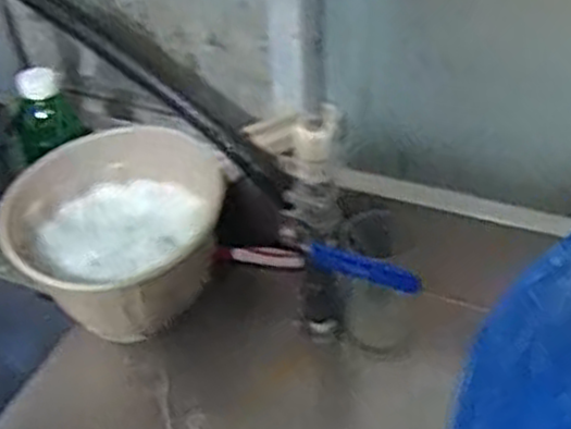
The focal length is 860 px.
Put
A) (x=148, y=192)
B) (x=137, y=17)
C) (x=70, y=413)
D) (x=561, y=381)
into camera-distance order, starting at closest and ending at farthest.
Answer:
(x=561, y=381) → (x=70, y=413) → (x=148, y=192) → (x=137, y=17)

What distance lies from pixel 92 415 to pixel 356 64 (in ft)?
1.191

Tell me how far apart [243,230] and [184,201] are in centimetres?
6.2

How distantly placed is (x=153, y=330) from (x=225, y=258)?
0.301 ft

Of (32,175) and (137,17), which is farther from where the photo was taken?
(137,17)

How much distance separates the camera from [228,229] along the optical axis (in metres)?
0.761

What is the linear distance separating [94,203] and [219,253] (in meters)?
0.118

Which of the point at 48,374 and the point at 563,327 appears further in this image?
the point at 48,374

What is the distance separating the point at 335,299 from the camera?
699 mm

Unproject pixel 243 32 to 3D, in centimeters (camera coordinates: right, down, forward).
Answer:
(-4.1, -17.4, 83.0)

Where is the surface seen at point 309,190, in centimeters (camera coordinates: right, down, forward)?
(1.7, -1.7, 61.1)

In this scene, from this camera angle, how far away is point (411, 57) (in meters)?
0.722

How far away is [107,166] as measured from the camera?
0.763 m

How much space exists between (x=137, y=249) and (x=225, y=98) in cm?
18.6

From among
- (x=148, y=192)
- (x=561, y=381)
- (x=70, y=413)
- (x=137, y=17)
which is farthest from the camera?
(x=137, y=17)

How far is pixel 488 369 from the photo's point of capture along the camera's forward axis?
26.8cm

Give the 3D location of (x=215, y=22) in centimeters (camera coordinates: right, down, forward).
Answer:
(-6.7, -18.4, 83.2)

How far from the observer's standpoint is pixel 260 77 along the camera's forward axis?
2.747ft

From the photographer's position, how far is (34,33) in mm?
868

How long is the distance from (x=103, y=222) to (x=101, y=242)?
0.066 feet

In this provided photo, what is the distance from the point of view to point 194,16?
0.834m

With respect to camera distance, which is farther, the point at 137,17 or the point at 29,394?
the point at 137,17

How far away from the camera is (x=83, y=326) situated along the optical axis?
0.712m
